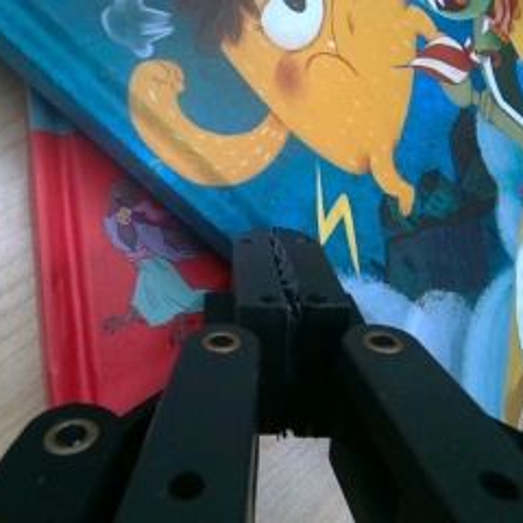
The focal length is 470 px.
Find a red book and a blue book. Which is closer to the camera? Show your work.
Red book: pixel (129, 271), depth ≈ 11.1 cm
Blue book: pixel (430, 81), depth ≈ 17.2 cm
Depths: 11.1 < 17.2
Answer: red book
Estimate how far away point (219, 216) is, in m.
0.103
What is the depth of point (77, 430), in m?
0.061
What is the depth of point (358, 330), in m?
0.077
